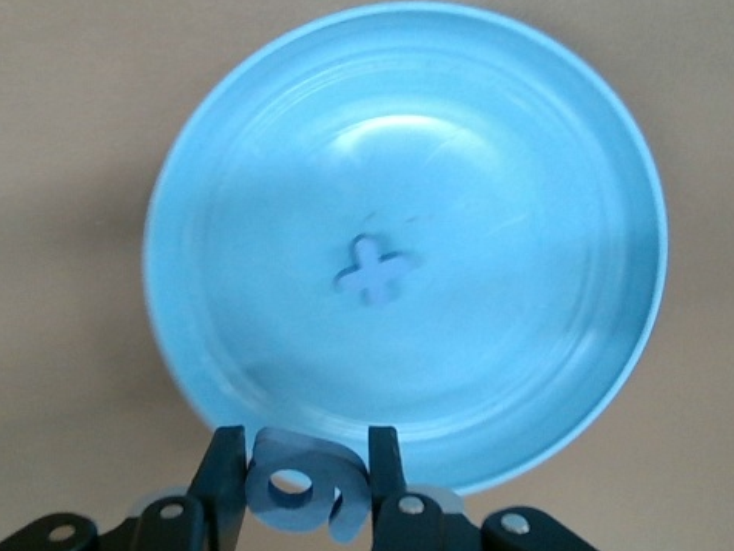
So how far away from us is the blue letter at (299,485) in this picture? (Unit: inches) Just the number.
6.4
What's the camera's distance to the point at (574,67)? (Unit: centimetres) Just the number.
20.4
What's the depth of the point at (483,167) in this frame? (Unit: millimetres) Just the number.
233
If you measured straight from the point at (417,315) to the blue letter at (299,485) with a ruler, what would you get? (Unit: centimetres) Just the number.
10.4
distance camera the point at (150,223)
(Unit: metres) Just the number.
0.212
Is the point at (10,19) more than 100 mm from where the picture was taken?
yes
